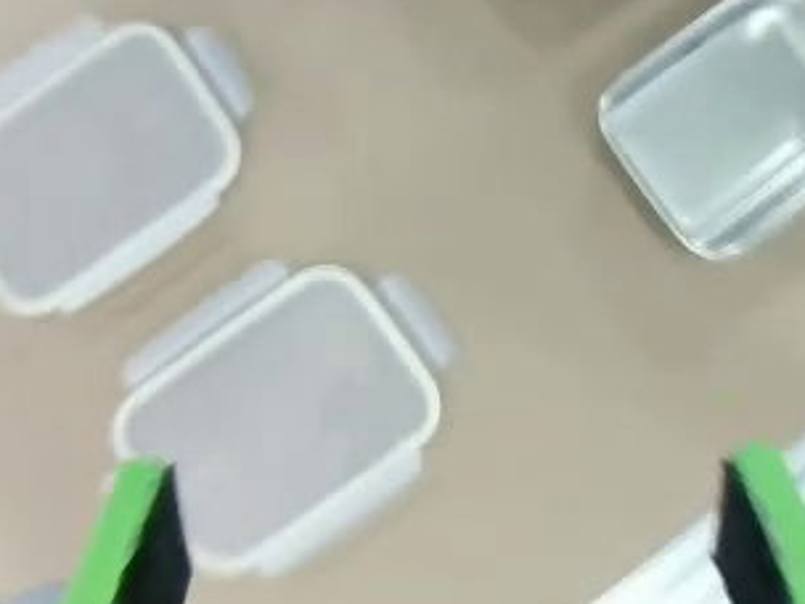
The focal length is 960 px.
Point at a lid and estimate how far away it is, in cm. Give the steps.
Pixel: (297, 414)
Opposite edges: (201, 311), (354, 520)
Apparent span = sqrt((354 - 201)^2 + (520 - 311)^2) = 259 px
Real span: about 16.1 cm
Distance = focal length * real span / apparent span = 960 * 16.1 / 259 = 59.7 cm
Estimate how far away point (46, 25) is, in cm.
59.7
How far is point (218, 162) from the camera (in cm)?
58.7
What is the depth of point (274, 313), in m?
0.58
